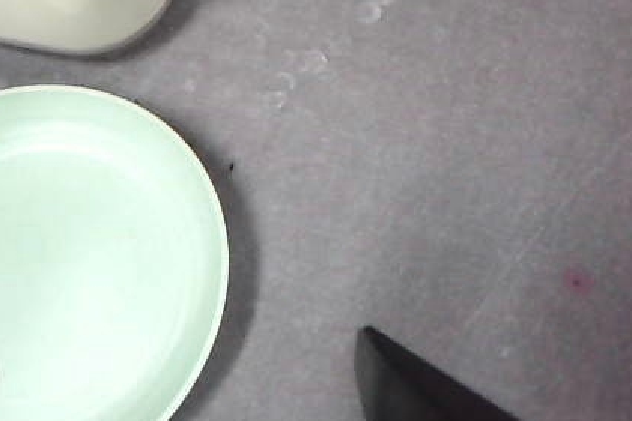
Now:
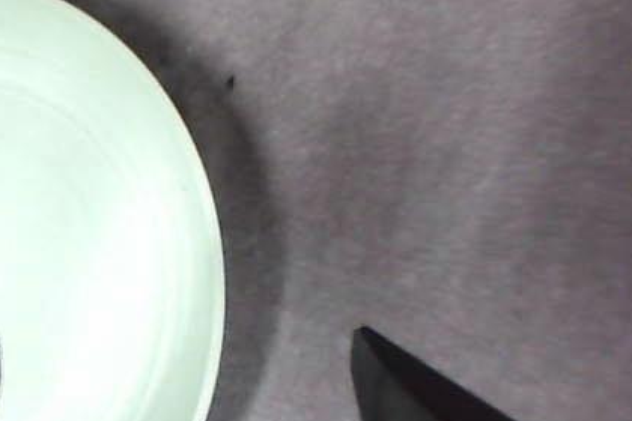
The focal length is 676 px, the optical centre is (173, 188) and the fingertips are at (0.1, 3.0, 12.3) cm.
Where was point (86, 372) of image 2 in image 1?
[123, 339]
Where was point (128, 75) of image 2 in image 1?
[175, 149]
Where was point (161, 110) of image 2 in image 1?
[194, 172]
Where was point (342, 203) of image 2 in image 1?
[299, 240]
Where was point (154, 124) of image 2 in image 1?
[186, 181]
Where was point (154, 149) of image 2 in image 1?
[183, 198]
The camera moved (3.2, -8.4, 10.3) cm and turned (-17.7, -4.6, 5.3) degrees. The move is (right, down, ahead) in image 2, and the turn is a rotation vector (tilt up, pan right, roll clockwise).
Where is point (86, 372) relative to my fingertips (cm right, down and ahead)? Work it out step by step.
Match in image 1: (123, 339)
Lens distortion: small
Without the rotation = (123, 339) rotated by (17.7, 4.6, -5.3) degrees = (182, 129)
Shift in y = 129 - 372 = -243 px
Pixels from centre = 129 - 188 = -59 px
Depth = (focal length · move down - pixels from centre · move ahead) / shift = (676 · (-8.4) - (-59) · 10.3) / (-243) = (-5678.4 - (-607.7)) / (-243) = -5070.7 / (-243) = 20.9 cm
Right of the camera = (x - centre x) · depth / focal length = (86 - 173) · 20.9 / 676 = -2.7 cm
Down from the camera = (y - centre y) · depth / focal length = (372 - 188) · 20.9 / 676 = 5.7 cm
From the fingertips = (right, down, depth) - fingertips = (-2.7, 5.7, 20.9) - (0.1, 3.0, 12.3) = (-2.8, 2.7, 8.6) cm
If I closed now, would that point be between the fingertips? no
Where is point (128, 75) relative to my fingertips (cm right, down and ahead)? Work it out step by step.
Match in image 1: (175, 149)
Lens distortion: small
Without the rotation = (175, 149) rotated by (17.7, 4.6, -5.3) degrees = (218, -75)
Shift in y = -75 - 75 = -150 px
Pixels from centre = -75 - 188 = -263 px
Depth = (focal length · move down - pixels from centre · move ahead) / shift = (676 · (-8.4) - (-263) · 10.3) / (-150) = (-5678.4 - (-2708.9)) / (-150) = -2969.5 / (-150) = 19.8 cm
Right of the camera = (x - centre x) · depth / focal length = (128 - 173) · 19.8 / 676 = -1.3 cm
Down from the camera = (y - centre y) · depth / focal length = (75 - 188) · 19.8 / 676 = -3.3 cm
From the fingertips = (right, down, depth) - fingertips = (-1.3, -3.3, 19.8) - (0.1, 3.0, 12.3) = (-1.4, -6.3, 7.5) cm
If I closed now, would that point be between the fingertips? no
